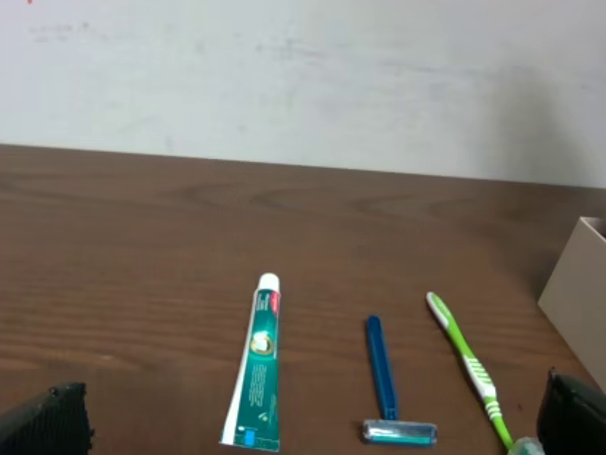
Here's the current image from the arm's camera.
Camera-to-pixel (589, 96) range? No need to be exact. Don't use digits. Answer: Six hundred eight millimetres.
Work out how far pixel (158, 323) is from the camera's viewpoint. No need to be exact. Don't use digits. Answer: Three hundred forty-six millimetres.
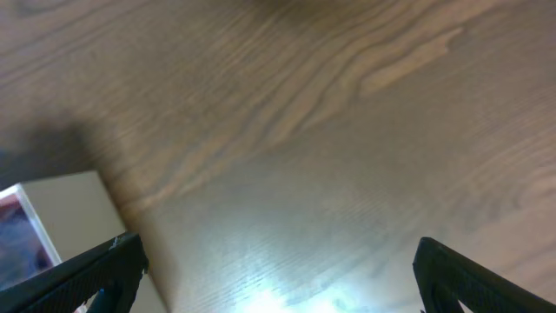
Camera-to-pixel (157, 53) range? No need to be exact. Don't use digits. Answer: Two hundred ninety-nine millimetres.
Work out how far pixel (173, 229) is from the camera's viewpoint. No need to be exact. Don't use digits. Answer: Three hundred eleven millimetres.
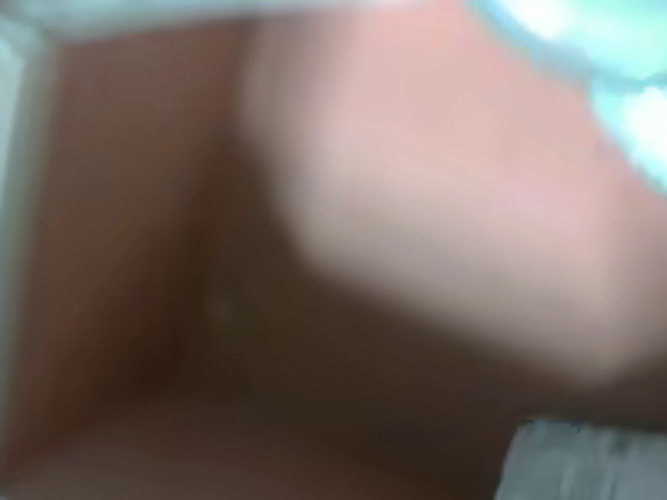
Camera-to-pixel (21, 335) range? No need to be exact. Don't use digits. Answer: Two hundred twenty-three millimetres.
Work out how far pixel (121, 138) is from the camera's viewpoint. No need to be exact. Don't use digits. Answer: Two hundred thirty-three millimetres.
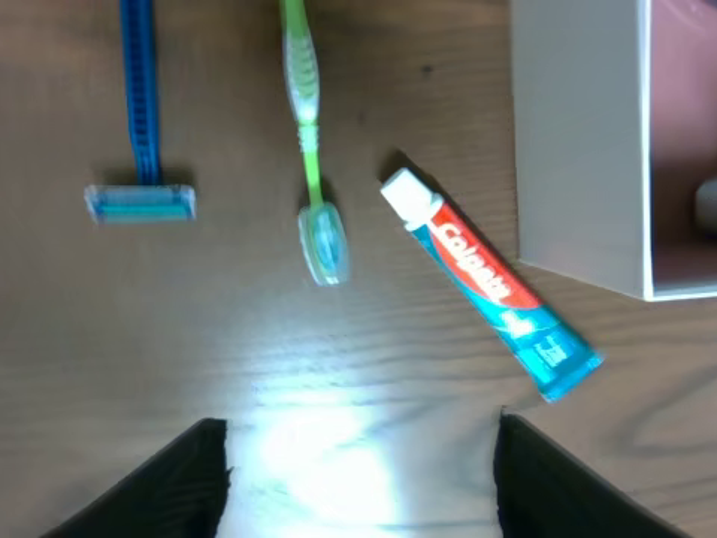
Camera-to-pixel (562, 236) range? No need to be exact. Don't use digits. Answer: One hundred ninety-five millimetres.
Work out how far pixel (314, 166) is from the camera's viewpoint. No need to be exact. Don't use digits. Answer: Two hundred nineteen millimetres.
